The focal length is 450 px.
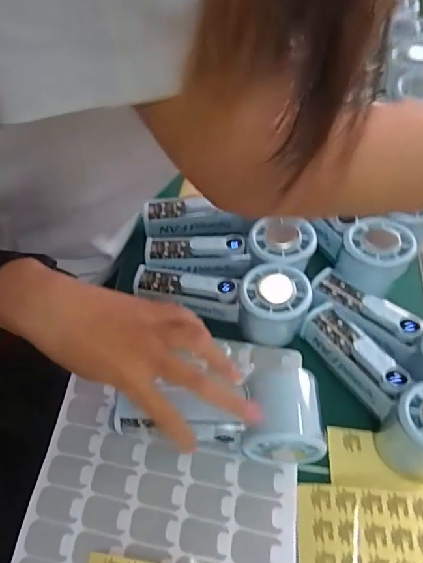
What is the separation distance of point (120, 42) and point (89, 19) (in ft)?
0.04

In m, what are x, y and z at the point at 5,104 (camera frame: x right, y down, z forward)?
(-0.096, -0.080, 0.203)

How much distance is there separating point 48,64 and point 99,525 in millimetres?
293

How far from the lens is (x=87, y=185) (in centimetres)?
34.2

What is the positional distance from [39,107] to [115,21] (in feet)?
0.17

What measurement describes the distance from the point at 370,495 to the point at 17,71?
35.3cm

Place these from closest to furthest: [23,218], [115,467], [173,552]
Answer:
[173,552], [115,467], [23,218]

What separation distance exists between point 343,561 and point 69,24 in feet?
1.19

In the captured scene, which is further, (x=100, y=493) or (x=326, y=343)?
(x=326, y=343)

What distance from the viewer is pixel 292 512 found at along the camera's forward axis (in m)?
0.33

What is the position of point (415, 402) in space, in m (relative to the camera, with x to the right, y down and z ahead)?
(0.141, 0.092, 0.355)

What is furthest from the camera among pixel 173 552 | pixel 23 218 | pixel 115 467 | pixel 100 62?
pixel 23 218

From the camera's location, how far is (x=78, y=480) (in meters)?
0.32

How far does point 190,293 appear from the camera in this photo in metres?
0.41

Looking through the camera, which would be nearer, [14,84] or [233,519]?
[14,84]

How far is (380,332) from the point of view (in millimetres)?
414

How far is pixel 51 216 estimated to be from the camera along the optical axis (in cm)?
37.3

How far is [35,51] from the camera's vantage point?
18.5 cm

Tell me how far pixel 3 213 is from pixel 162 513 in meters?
0.29

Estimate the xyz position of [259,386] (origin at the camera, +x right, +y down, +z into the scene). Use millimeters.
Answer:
(32, 81, 341)

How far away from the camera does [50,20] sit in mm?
175

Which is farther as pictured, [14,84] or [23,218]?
[23,218]

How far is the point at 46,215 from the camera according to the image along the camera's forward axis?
1.227 feet
